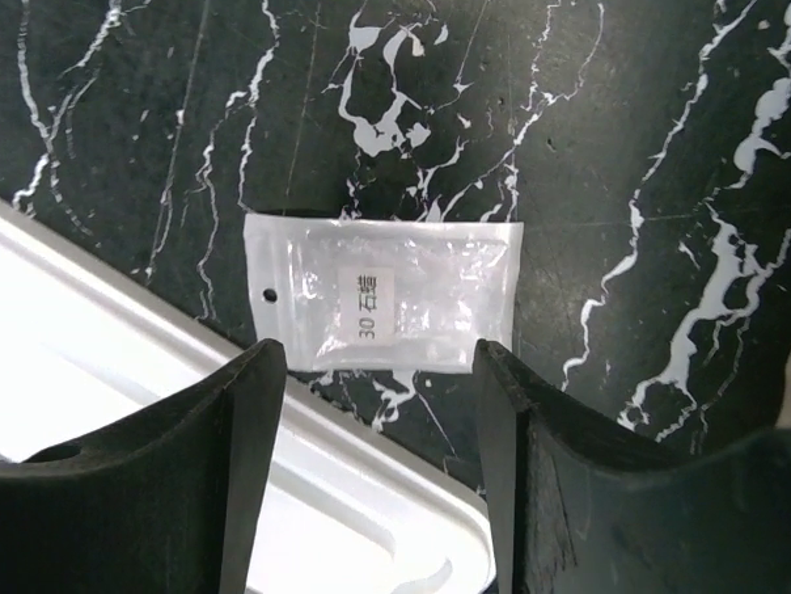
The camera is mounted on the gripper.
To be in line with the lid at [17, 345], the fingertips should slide 14 cm to the left.
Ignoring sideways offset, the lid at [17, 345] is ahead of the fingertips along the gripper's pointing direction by 4 cm.
